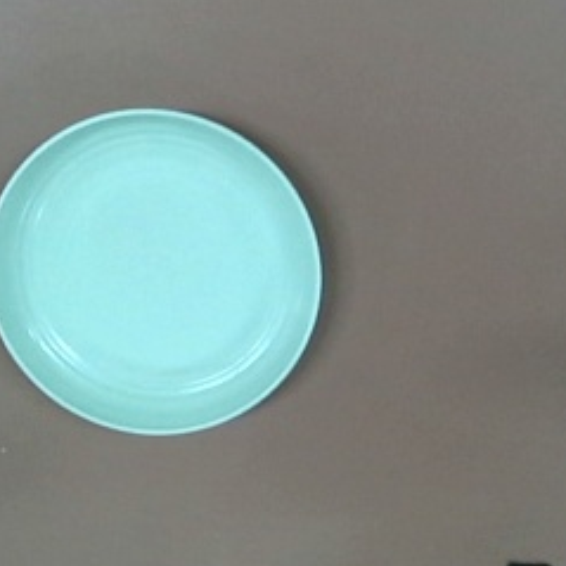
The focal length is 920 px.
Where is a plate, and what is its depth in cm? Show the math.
Pixel: (152, 247)
Endpoints: (152, 110), (152, 434)
Span in the image = 434 − 110 = 324 px
Physical span ≈ 20.1 cm
Depth = focal length × physical span / span in the image = 920 × 20.1 / 324 = 57.1 cm
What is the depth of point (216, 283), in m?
0.562
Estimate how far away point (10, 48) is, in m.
0.536
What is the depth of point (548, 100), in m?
0.538
